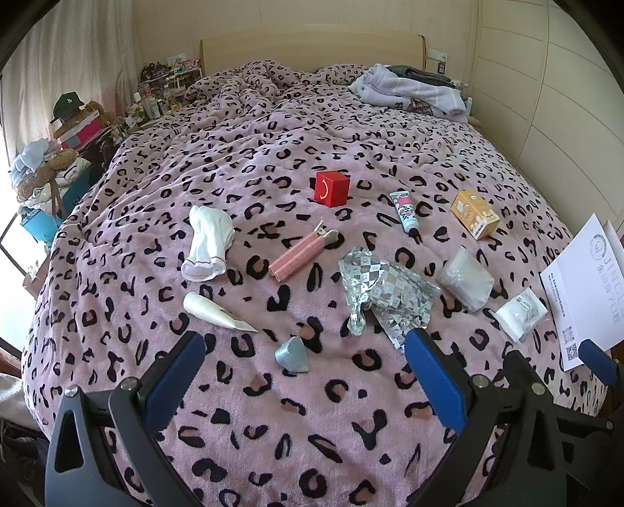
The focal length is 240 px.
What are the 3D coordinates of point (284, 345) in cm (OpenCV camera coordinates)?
(-2.9, 9.8, 24.2)

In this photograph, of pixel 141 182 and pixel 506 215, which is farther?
pixel 141 182

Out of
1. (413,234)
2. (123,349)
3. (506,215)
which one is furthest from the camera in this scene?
(506,215)

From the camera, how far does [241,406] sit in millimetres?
216

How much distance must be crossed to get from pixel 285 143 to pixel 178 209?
0.284 m

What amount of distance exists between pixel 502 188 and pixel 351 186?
415mm

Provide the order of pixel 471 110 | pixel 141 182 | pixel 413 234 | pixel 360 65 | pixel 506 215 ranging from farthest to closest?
pixel 471 110, pixel 360 65, pixel 141 182, pixel 506 215, pixel 413 234

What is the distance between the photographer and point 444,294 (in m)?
0.300

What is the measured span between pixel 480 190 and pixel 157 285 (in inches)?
26.21

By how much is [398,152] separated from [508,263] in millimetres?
369

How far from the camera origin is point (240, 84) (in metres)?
0.908

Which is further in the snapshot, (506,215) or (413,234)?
(506,215)

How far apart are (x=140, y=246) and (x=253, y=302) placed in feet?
0.792

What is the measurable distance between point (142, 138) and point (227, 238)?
0.714 metres

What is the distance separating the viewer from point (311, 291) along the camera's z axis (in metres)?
0.302

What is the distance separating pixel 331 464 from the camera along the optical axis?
17.4 cm

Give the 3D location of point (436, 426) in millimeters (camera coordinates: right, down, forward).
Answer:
(142, 192, 191)

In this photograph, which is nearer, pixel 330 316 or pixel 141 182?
pixel 330 316

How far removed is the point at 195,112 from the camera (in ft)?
2.969

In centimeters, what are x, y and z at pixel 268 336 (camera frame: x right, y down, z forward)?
(-5.1, 9.9, 27.2)

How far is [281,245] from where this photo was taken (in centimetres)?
34.6

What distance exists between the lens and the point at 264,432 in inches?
7.75

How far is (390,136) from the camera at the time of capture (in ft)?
1.976
